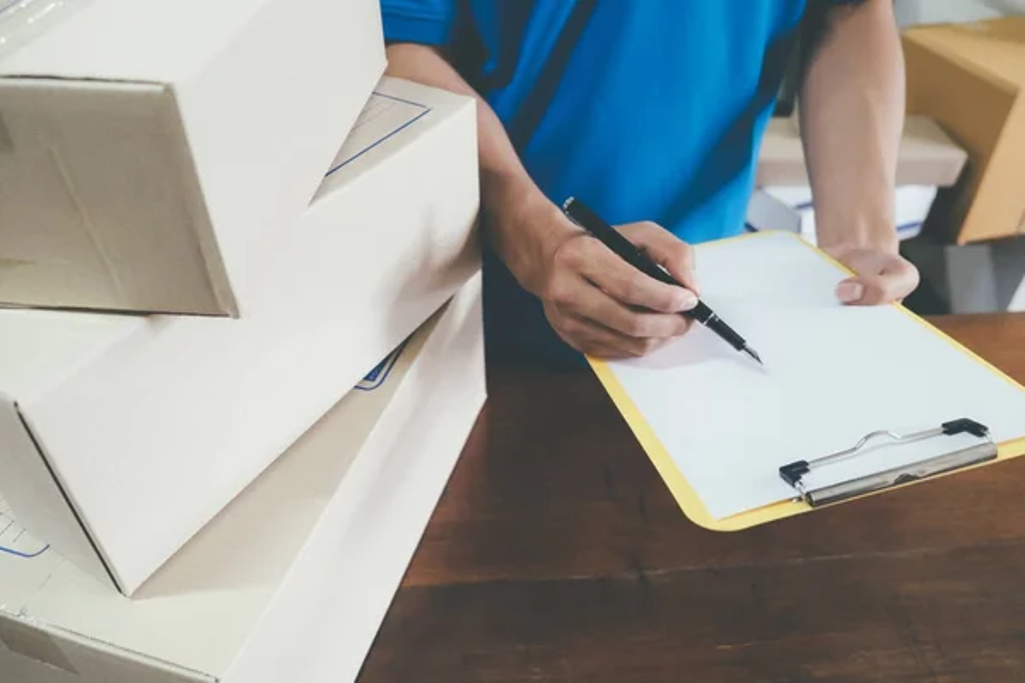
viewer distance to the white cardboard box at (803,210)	1311mm
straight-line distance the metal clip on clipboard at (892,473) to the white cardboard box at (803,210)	736mm
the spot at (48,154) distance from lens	499mm
